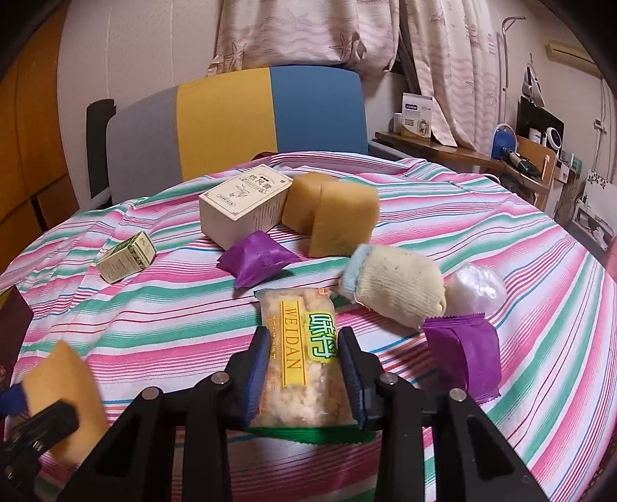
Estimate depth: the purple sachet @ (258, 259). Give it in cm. 18.4
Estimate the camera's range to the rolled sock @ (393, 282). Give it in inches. 5.7
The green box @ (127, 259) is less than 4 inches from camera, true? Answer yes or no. No.
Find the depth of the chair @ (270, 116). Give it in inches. 29.3
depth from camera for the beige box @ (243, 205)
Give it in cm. 20.7
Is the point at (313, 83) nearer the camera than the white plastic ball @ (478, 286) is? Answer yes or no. No.
